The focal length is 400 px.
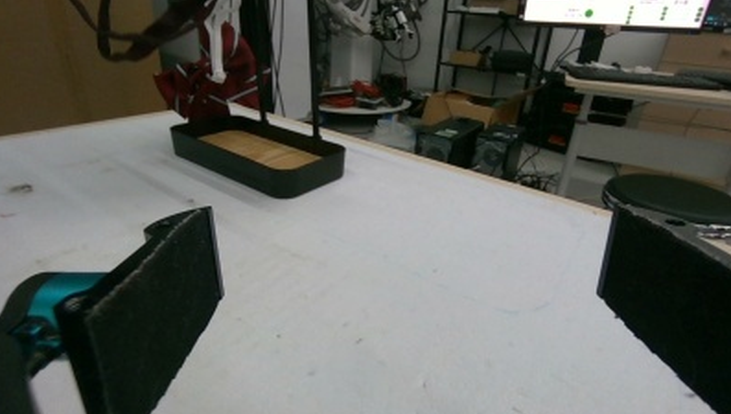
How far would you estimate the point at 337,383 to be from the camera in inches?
7.76

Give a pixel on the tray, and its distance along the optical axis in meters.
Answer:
[262,166], 0.370 meters

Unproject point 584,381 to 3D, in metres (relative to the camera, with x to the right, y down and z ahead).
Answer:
(0.113, 0.091, 0.206)

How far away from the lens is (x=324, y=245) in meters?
0.308

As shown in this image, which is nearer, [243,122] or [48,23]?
[243,122]

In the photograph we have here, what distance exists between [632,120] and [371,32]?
69.06 inches

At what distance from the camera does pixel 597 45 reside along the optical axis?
1.533 meters

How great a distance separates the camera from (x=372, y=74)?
3467 mm

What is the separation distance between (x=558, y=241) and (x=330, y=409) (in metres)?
0.240

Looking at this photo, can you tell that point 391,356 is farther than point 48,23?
No

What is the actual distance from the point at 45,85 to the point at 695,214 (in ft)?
7.383

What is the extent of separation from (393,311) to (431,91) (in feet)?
10.753

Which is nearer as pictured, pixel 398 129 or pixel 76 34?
pixel 76 34

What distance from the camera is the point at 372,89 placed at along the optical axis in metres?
3.006

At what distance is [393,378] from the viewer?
0.202 metres

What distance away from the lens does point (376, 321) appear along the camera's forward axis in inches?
9.39

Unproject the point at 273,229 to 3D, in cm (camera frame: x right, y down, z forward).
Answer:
(-7.5, 1.8, 32.7)

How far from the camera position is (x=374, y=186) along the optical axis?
0.414m
